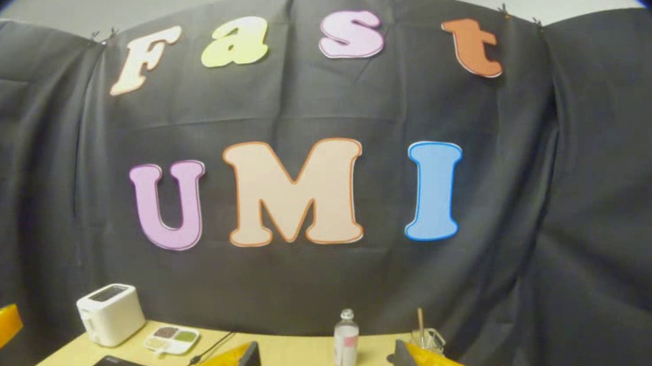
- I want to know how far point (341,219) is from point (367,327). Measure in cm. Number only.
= 39.9
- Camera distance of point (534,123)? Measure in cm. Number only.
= 68.9
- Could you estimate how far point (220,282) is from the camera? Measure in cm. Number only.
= 73.9
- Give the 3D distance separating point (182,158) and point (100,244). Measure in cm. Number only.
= 46.0
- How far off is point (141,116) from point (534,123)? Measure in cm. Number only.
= 121.0
